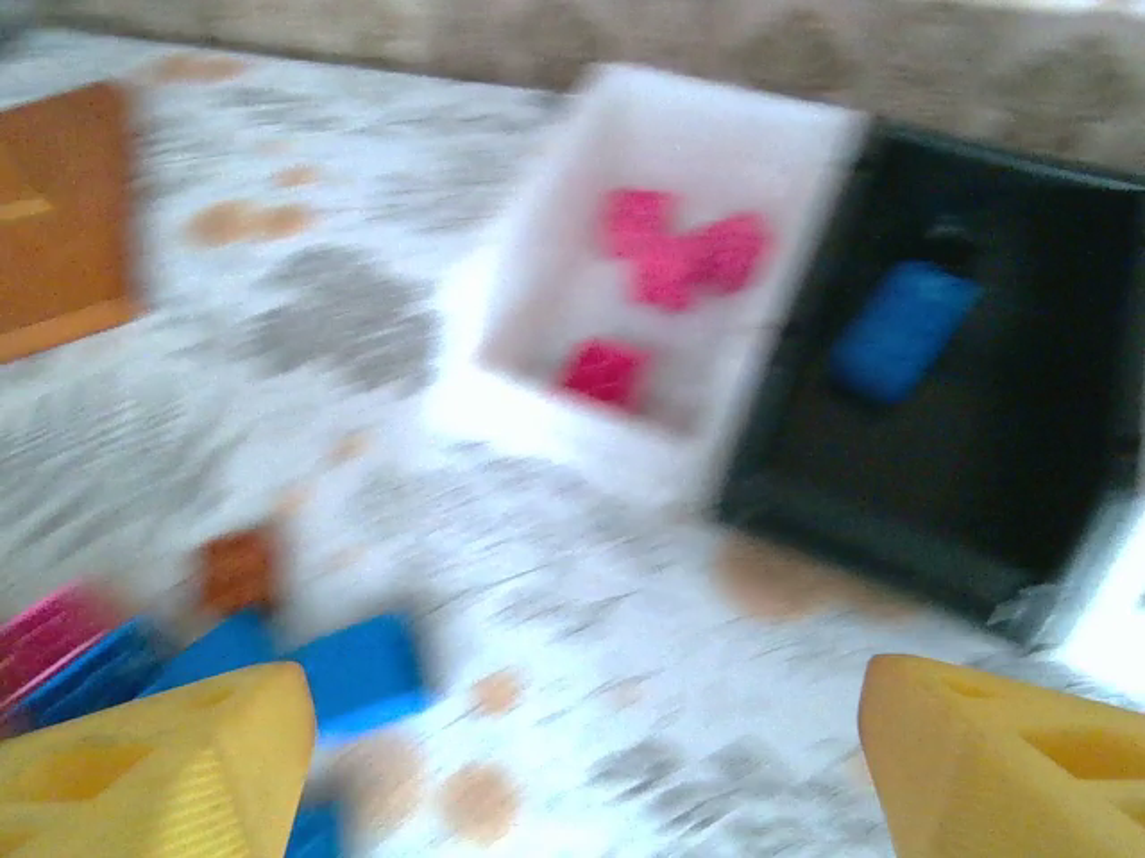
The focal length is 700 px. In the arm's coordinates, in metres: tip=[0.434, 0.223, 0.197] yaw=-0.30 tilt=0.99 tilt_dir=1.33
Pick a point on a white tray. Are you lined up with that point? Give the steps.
White tray: at (537, 285)
Where the gripper would land if it went straight down: (632, 792)
Offset right in the image ≈ -0.031 m
Offset up in the image ≈ 0.208 m
Image right, in the arm's axes = (cos(yaw), sin(yaw)) = (cos(-0.30), sin(-0.30)) = (0.955, -0.296)
Image up, in the arm's axes = (-sin(yaw), cos(yaw)) = (0.296, 0.955)
Move = offset right × image right + offset up × image up = -0.031 × (0.955, -0.296) + 0.208 × (0.296, 0.955) = (0.032, 0.208) m
New position = tip + move = (0.434, 0.223) + (0.032, 0.208) = (0.466, 0.431) m
Length of the move = √(0.032² + 0.208²) = 0.210 m
Lined up (within 0.02 m)? 0.210 ≥ 0.02, so no
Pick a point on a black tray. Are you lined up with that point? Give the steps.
Black tray: at (1002, 483)
Where the gripper would land if it went straight down: (632, 792)
Offset right in the image ≈ 0.160 m
Offset up in the image ≈ 0.108 m
Image right, in the arm's axes = (cos(yaw), sin(yaw)) = (cos(-0.30), sin(-0.30)) = (0.955, -0.296)
Image up, in the arm's axes = (-sin(yaw), cos(yaw)) = (0.296, 0.955)
Move = offset right × image right + offset up × image up = 0.160 × (0.955, -0.296) + 0.108 × (0.296, 0.955) = (0.185, 0.056) m
New position = tip + move = (0.434, 0.223) + (0.185, 0.056) = (0.619, 0.279) m
Length of the move = √(0.185² + 0.056²) = 0.193 m
Lined up (within 0.02 m)? 0.193 ≥ 0.02, so no
